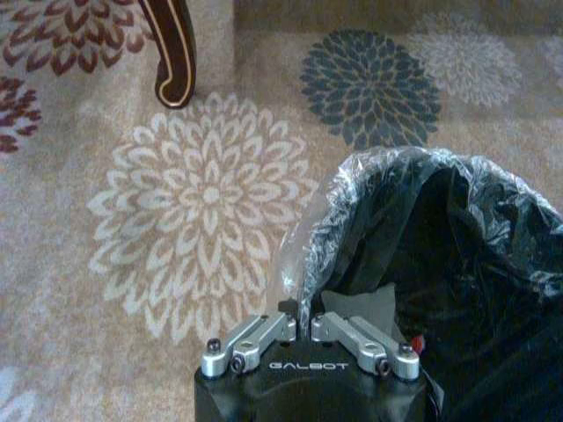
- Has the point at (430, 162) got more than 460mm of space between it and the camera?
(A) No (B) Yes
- (A)
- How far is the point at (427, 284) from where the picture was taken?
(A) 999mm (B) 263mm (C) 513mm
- (B)
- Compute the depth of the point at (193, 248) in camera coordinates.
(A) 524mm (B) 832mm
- (A)
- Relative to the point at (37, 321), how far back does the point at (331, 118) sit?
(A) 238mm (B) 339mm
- (A)
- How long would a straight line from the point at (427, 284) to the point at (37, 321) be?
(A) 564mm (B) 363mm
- (A)
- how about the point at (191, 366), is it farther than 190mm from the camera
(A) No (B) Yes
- (B)
